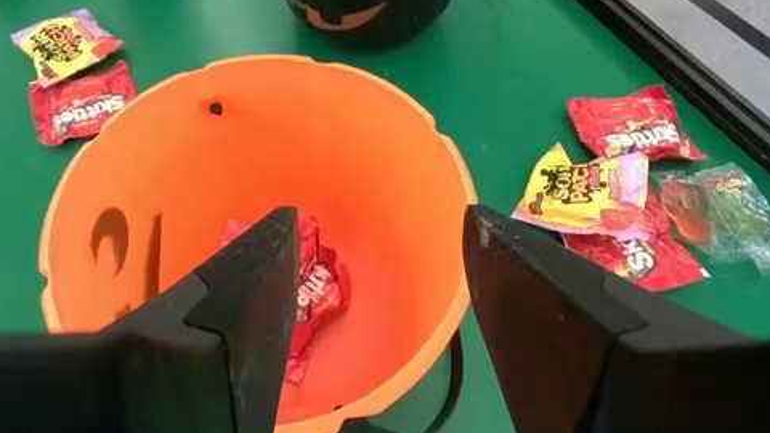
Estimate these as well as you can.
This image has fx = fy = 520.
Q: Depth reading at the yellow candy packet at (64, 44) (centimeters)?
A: 44.8 centimetres
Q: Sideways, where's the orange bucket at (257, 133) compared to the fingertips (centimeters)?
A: left: 5.1 centimetres
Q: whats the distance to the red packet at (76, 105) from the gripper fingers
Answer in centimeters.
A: 38.4 centimetres
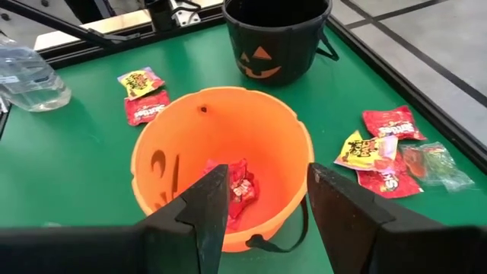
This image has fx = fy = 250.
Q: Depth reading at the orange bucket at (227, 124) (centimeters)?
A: 32.4 centimetres
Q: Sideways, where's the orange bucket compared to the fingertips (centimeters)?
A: left: 3.2 centimetres
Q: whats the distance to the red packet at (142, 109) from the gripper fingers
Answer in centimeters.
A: 40.8 centimetres
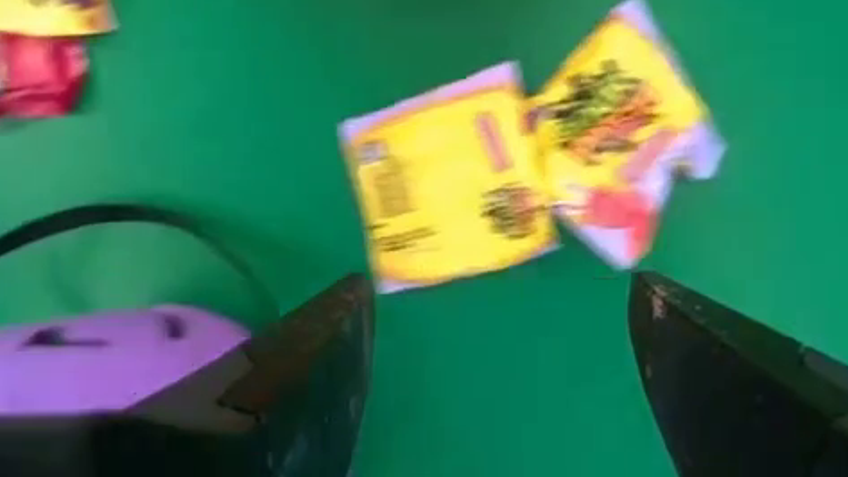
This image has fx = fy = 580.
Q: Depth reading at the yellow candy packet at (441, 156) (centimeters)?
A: 23.9 centimetres
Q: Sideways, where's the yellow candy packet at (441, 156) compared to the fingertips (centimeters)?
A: left: 1.4 centimetres
